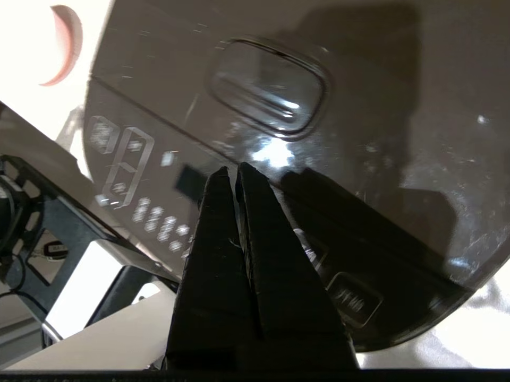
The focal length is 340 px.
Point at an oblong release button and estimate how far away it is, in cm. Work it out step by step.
Position in the image: (269, 88)
Edges: (250, 120), (282, 53)
Apparent size = √((282 − 250)² + (120 − 53)²) = 74 px
Actual size ≈ 3.6 cm
Depth = focal length × actual size ÷ apparent size = 340 × 3.6 ÷ 74 = 16.5 cm
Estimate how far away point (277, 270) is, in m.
0.083
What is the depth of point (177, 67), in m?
0.193
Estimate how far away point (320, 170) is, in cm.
16.2
